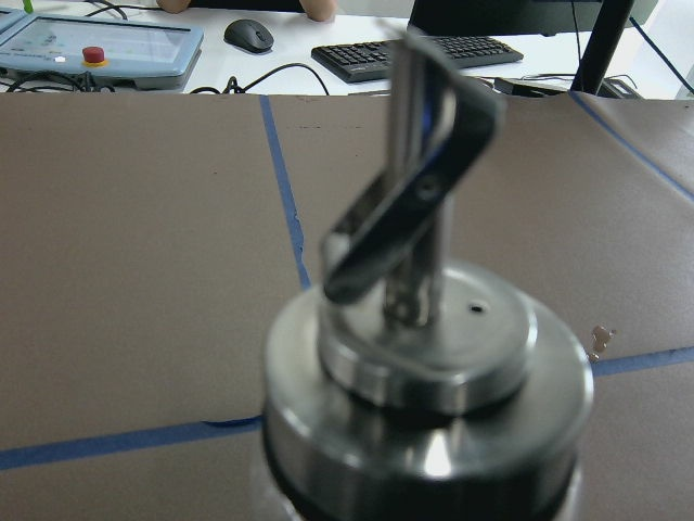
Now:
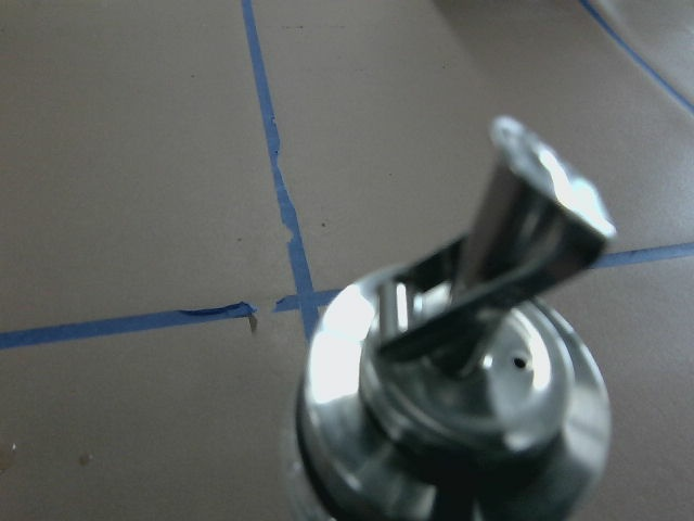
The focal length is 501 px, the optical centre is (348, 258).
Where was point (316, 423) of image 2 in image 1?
moved
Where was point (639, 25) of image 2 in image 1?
[636, 125]
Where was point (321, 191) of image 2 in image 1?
hidden
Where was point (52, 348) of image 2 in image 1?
[66, 467]
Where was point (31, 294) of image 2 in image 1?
[46, 404]
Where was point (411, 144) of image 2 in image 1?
hidden
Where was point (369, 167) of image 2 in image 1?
hidden
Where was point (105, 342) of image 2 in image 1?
[125, 459]
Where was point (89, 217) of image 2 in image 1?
[110, 318]
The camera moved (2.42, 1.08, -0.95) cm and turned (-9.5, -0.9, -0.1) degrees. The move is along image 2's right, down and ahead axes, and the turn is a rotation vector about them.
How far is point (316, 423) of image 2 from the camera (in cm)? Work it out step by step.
Same point in image 1: it moved, so can't triangulate
Estimated depth ≈ 14.7 cm
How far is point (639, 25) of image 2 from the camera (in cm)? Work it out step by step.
Same point in image 1: (636, 125)
Lens distortion: small
Corrected for the turn = (636, 125) rotated by (9.5, 0.9, 0.1) degrees = (665, 30)
Disparity in x = 665 - 639 = 26 px
Pixels from centre = 665 - 348 = 317 px
Depth = (focal length × move right - pixels from centre × move ahead) / disparity = (501 × 2.42 - 317 × (-0.95)) / 26 = (1212.42 - (-301.15)) / 26 = 1513.57 / 26 = 58.2 cm
